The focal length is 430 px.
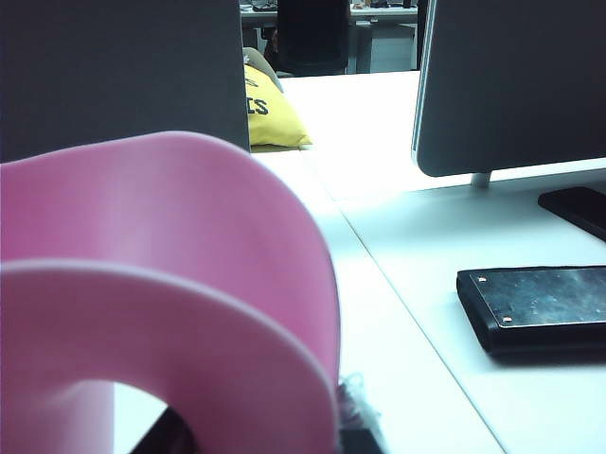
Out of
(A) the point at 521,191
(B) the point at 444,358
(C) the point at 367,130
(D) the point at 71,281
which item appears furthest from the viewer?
(C) the point at 367,130

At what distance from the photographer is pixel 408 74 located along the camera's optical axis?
1200mm

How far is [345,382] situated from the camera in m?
0.289

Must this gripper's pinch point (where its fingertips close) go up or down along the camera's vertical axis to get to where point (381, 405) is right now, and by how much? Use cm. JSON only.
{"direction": "down", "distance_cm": 7.8}

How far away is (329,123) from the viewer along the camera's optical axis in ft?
2.666

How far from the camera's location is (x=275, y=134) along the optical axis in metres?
0.668

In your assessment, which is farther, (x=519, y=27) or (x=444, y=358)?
(x=519, y=27)

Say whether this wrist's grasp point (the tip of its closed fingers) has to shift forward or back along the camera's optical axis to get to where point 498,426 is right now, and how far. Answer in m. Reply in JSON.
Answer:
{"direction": "forward", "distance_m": 0.167}

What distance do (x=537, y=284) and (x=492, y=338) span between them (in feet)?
0.229

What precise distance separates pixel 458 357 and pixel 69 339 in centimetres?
28.8

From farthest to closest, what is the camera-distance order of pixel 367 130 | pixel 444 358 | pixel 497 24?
pixel 367 130 → pixel 497 24 → pixel 444 358

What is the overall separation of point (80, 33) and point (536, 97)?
481mm

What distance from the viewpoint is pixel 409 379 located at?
0.965 feet

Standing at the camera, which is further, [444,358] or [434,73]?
[434,73]

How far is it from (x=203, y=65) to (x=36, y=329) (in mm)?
380

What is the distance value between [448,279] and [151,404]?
263 millimetres

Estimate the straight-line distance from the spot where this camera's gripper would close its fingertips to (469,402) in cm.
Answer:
22.7

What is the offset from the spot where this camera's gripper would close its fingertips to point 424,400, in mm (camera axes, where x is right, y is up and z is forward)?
(84, -76, 184)

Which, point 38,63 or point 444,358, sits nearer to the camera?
point 444,358

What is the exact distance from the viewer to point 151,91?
1.346 feet

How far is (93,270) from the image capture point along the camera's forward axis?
6.9cm

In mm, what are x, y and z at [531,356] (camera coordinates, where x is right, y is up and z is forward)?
(161, -94, 312)

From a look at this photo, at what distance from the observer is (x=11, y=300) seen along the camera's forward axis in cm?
7.2

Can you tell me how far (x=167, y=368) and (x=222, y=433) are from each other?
1.7 centimetres

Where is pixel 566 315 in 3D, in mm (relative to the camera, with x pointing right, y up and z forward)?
(185, -64, 309)

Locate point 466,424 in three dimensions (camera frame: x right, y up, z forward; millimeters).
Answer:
(96, -121, 264)

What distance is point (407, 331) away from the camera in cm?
33.4
